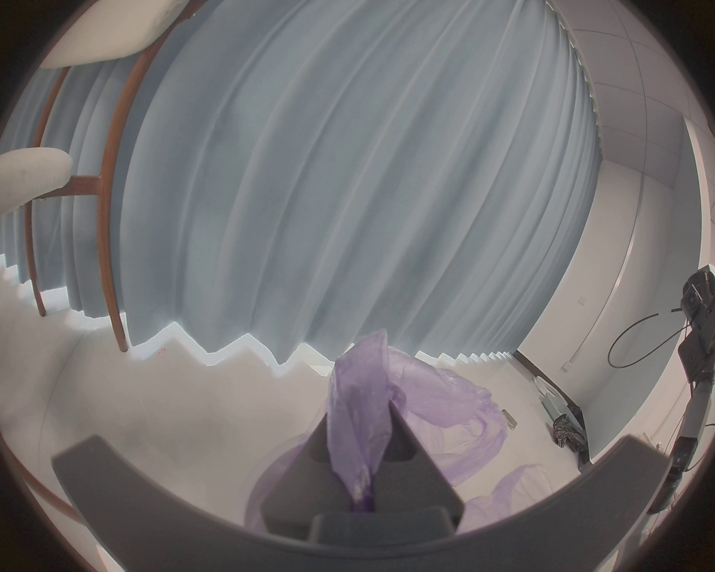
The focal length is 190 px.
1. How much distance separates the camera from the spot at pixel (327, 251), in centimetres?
39.5 cm, roughly.
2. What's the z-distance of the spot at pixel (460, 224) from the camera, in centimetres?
Depth: 54.1 cm.
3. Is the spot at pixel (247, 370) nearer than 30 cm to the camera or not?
nope
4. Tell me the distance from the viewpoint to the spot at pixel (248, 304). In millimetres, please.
About 481 mm from the camera.
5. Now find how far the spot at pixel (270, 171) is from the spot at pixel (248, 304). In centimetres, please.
roughly 33.9 cm
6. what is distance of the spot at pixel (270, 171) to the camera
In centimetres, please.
32.0 cm or so.
